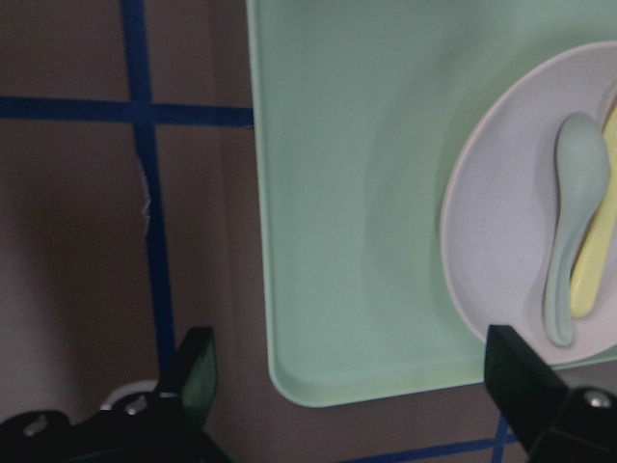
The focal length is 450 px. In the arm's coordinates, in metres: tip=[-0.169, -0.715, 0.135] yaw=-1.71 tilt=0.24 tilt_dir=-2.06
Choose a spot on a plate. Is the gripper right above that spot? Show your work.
Plate: pixel (502, 198)
Where the gripper would land: (299, 248)
Offset right in the picture ≈ 0.126 m
Offset up in the picture ≈ 0.021 m
Picture right, in the arm's axes = (cos(yaw), sin(yaw)) = (cos(-1.71), sin(-1.71)) = (-0.139, -0.990)
Picture up, in the arm's axes = (-sin(yaw), cos(yaw)) = (0.990, -0.139)
Move = offset right * picture right + offset up * picture up = 0.126 * (-0.139, -0.990) + 0.021 * (0.990, -0.139) = (0.003, -0.128) m
Target = tip + move = (-0.169, -0.715) + (0.003, -0.128) = (-0.166, -0.843) m
Length of the move = sqrt(0.003^2 + (-0.128)^2) = 0.128 m
Lined up (within 0.02 m)? 0.128 >= 0.02, so no
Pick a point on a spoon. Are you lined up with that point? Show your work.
Spoon: pixel (581, 156)
Where the gripper would land: (299, 248)
Offset right in the picture ≈ 0.176 m
Offset up in the picture ≈ 0.044 m
Picture right, in the arm's axes = (cos(yaw), sin(yaw)) = (cos(-1.71), sin(-1.71)) = (-0.139, -0.990)
Picture up, in the arm's axes = (-sin(yaw), cos(yaw)) = (0.990, -0.139)
Move = offset right * picture right + offset up * picture up = 0.176 * (-0.139, -0.990) + 0.044 * (0.990, -0.139) = (0.019, -0.180) m
Target = tip + move = (-0.169, -0.715) + (0.019, -0.180) = (-0.150, -0.895) m
Length of the move = sqrt(0.019^2 + (-0.180)^2) = 0.181 m
Lined up (within 0.02 m)? 0.181 >= 0.02, so no
